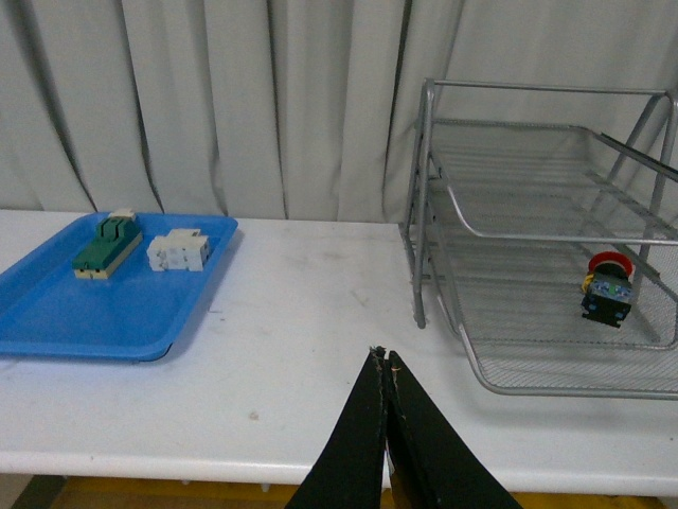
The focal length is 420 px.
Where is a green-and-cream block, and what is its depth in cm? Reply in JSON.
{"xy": [106, 243], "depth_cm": 62.6}
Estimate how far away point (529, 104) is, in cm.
62.0
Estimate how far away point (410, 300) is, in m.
0.561
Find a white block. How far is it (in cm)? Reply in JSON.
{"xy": [176, 250], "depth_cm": 60.5}
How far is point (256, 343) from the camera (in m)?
0.482
